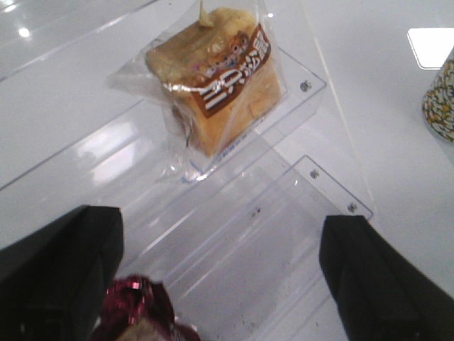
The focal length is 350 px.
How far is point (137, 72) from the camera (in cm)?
19.7
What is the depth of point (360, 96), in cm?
40.8
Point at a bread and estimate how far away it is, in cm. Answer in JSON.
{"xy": [216, 70], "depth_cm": 18.6}
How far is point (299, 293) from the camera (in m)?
0.296
